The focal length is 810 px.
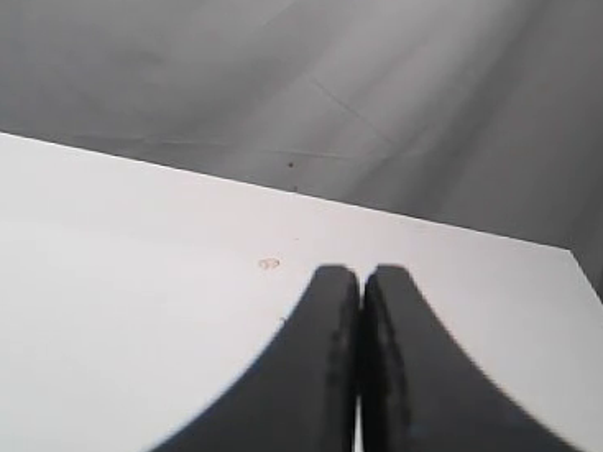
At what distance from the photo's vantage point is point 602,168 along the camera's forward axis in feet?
3.67

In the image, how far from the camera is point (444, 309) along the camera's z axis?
2.025 ft

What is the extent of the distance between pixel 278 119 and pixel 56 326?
590 millimetres

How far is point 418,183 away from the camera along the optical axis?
112.2cm

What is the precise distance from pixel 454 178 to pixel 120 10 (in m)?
0.50

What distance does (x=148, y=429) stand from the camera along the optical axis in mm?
442

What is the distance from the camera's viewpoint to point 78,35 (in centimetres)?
94.3

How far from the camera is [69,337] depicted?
1.617 feet

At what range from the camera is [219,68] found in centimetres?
99.4

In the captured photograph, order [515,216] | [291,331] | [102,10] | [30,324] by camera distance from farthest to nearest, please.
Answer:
[515,216], [102,10], [30,324], [291,331]

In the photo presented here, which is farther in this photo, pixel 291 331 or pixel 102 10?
pixel 102 10

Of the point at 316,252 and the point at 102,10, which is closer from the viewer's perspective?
the point at 316,252

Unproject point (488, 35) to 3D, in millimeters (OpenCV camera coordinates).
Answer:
(245, -248, 1028)

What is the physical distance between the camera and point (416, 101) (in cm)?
106.0

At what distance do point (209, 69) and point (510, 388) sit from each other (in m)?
0.59

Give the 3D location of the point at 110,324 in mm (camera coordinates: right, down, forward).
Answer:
(-115, 59, 511)

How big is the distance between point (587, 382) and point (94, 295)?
1.113 ft

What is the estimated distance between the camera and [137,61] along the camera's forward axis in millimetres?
972

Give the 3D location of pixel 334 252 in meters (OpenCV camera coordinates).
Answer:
(0.027, 0.021, 0.660)

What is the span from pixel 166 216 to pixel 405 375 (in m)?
0.57

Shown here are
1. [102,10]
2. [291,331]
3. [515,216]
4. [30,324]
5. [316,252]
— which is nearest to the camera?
[291,331]

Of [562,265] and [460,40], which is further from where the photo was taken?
[460,40]

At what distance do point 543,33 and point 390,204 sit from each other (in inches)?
12.28
